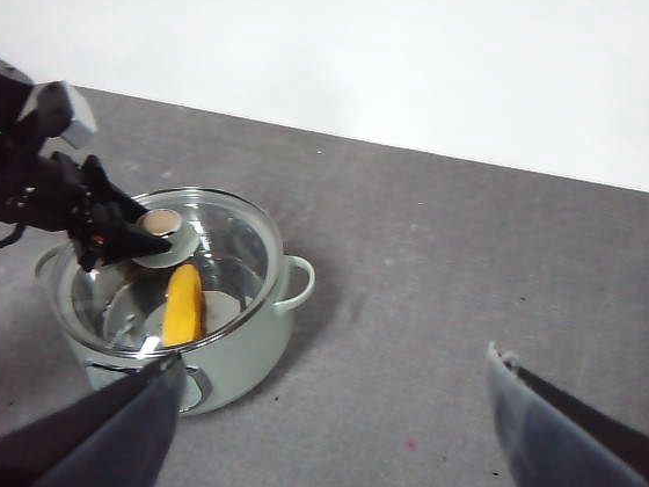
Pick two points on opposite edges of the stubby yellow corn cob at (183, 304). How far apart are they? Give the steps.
True size ≈ 3.7 cm
Edges: (167, 304), (202, 306)
Apparent size = sqrt((202 - 167)^2 + (306 - 304)^2) = 35 px
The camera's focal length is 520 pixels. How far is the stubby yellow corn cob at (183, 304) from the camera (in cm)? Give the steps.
Depth = focal length * true size / apparent size = 520 * 3.7 / 35 = 55.0 cm
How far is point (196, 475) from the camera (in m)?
0.54
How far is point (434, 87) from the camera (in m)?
0.83
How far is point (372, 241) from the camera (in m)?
0.76
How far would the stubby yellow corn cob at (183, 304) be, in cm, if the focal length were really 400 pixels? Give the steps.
Depth = focal length * true size / apparent size = 400 * 3.7 / 35 = 42.3 cm
